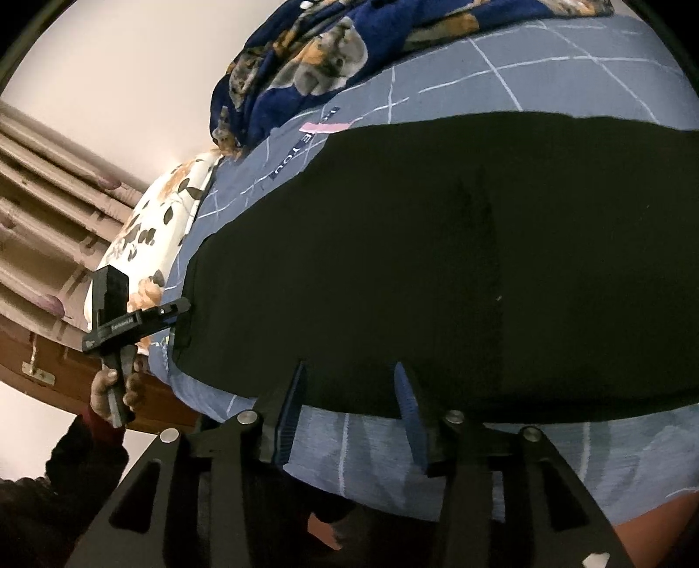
- nearest pick (the point at (521, 205), the point at (156, 193)): point at (521, 205)
- larger camera distance the point at (399, 287) or the point at (380, 185): point at (380, 185)
- depth of the point at (257, 223) (m): 0.271
- estimated depth of the point at (493, 261) (m): 0.116
